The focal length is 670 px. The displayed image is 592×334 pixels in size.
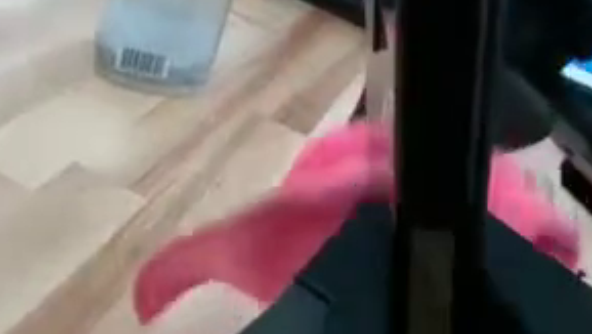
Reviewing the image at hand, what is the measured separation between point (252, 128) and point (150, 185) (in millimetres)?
97

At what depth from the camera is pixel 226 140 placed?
0.42 meters

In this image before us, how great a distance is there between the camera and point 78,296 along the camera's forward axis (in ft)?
0.97

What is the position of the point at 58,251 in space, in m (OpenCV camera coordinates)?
(-0.105, 0.037, 0.311)

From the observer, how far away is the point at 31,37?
44.7 cm

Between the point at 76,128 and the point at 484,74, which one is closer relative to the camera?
the point at 484,74

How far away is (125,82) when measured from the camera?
0.43 meters

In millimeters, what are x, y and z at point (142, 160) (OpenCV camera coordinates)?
(-85, -4, 381)

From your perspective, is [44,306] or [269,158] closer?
[44,306]

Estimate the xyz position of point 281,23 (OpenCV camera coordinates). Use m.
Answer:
(-0.012, -0.129, 0.593)

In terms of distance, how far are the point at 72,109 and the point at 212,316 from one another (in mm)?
165

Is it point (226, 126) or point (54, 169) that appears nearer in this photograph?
point (54, 169)

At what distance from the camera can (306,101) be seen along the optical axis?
1.610 feet

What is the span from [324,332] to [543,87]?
176mm

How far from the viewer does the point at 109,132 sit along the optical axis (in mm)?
393

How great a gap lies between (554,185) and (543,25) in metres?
0.33

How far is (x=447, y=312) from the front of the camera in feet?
0.26

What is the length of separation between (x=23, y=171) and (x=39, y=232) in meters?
0.04

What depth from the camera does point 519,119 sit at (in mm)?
204

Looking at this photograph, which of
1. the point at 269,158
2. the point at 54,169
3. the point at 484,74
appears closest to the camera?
the point at 484,74

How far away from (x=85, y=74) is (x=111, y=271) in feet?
0.56

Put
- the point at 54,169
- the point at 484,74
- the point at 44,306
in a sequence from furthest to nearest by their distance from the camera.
the point at 54,169
the point at 44,306
the point at 484,74

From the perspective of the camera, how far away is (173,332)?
29.4 cm
